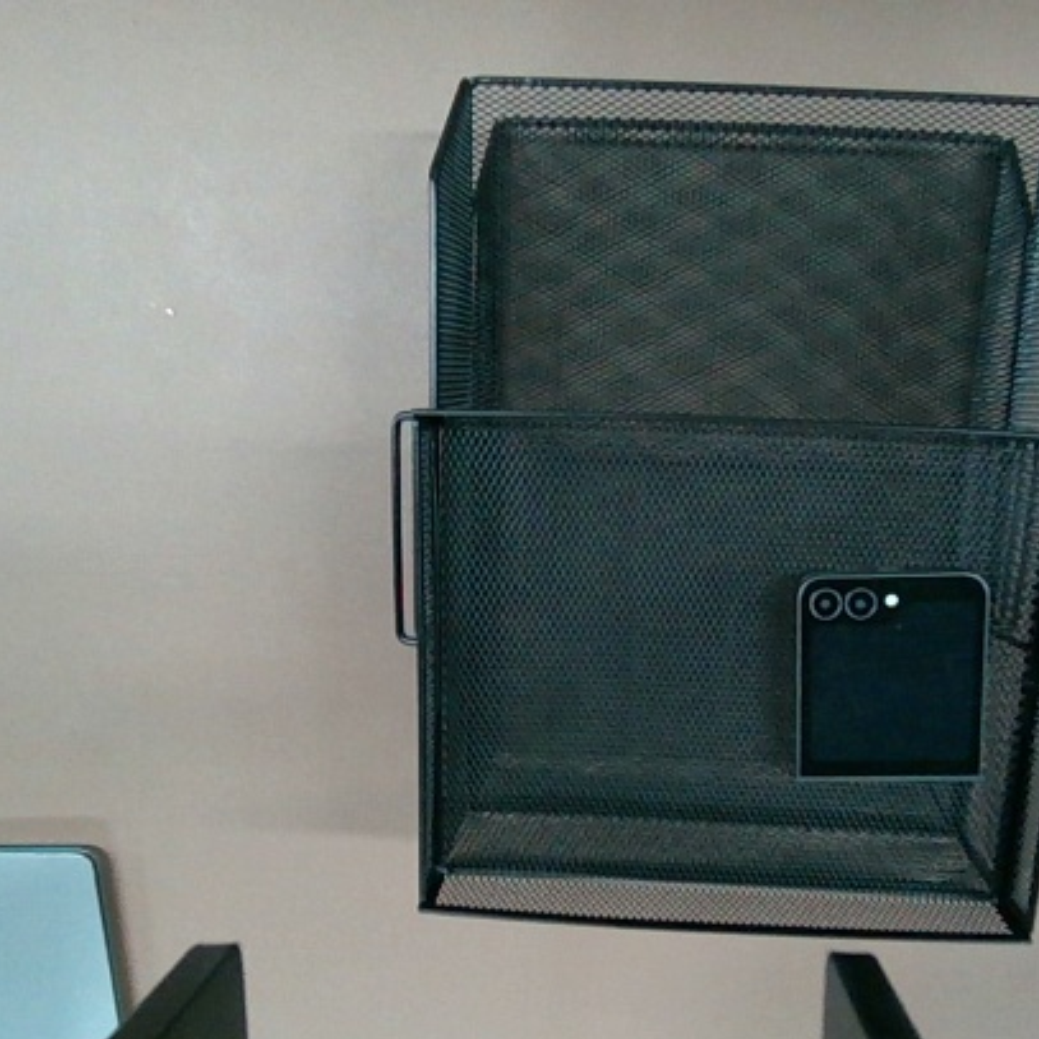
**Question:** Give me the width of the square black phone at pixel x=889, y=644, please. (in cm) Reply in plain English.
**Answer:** The square black phone at pixel x=889, y=644 is roughly 7.1 cm across.

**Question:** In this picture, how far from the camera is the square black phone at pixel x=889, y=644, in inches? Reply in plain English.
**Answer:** Along the camera's viewing axis, the square black phone at pixel x=889, y=644 is 14.8 in out.

